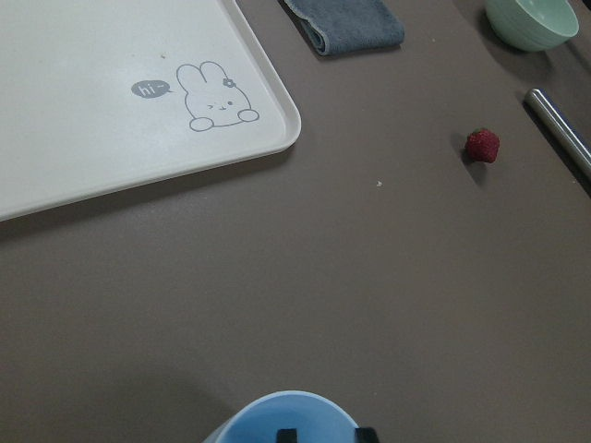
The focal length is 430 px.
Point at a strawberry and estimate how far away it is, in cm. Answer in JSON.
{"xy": [483, 143], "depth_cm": 41.6}
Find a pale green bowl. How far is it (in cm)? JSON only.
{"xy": [532, 25], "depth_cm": 52.2}
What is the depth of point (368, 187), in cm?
36.4
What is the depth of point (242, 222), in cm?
30.2
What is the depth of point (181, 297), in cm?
26.2
